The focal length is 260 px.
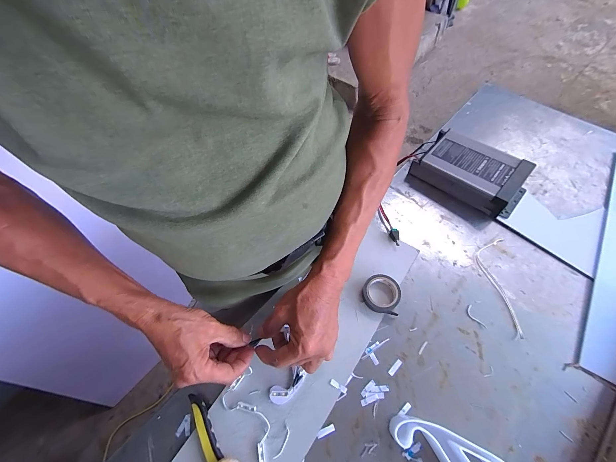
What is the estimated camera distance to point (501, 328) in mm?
396

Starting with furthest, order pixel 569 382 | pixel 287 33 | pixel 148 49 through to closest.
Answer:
pixel 569 382 > pixel 287 33 > pixel 148 49

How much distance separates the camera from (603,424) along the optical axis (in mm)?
333

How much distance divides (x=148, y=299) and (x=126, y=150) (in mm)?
178

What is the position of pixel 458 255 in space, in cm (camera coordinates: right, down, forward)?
(26.1, 4.2, 45.5)

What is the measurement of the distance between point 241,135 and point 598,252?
585mm

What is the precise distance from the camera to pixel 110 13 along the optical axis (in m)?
0.123

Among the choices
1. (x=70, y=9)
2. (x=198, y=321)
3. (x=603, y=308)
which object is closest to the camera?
(x=70, y=9)

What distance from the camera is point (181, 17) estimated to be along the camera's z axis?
13.3cm

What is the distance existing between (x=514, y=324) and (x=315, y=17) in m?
0.475

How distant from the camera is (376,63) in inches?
9.79

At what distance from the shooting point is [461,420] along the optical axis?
34.7 cm

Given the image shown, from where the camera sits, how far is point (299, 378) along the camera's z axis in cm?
37.4

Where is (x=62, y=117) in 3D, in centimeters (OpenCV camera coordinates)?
(-14.8, -6.8, 15.9)

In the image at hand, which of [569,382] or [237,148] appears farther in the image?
[569,382]

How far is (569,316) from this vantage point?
0.400 meters

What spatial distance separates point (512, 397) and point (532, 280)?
18.3cm

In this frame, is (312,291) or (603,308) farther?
(603,308)

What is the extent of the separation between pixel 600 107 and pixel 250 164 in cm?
265.6

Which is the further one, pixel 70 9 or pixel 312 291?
pixel 312 291

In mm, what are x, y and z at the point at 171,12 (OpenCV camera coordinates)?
(-68, -109, 130)

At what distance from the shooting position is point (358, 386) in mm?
373

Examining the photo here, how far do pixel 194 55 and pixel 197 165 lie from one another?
9.4 cm
